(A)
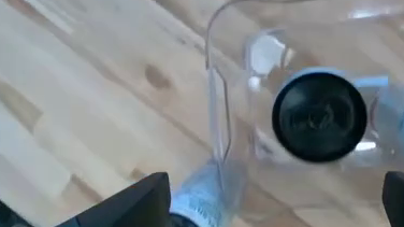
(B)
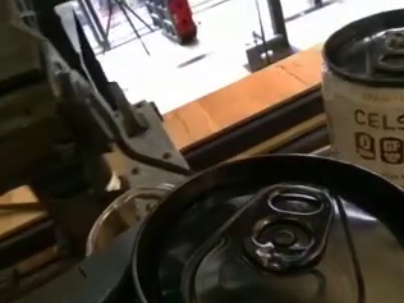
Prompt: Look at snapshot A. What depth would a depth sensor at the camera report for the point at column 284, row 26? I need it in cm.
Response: 34.5 cm

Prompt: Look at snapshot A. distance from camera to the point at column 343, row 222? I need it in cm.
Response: 35.2 cm

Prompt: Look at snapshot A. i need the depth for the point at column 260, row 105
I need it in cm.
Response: 36.2 cm

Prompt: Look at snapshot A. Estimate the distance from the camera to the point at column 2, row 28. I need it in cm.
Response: 43.6 cm

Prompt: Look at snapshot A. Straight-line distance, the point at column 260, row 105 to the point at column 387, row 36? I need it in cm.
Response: 14.2 cm

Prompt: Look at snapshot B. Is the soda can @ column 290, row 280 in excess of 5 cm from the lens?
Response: yes

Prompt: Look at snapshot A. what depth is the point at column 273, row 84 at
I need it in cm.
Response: 35.6 cm

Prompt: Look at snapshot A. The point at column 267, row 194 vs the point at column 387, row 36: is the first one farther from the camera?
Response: yes

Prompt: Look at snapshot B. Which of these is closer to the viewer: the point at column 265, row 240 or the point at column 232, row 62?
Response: the point at column 265, row 240

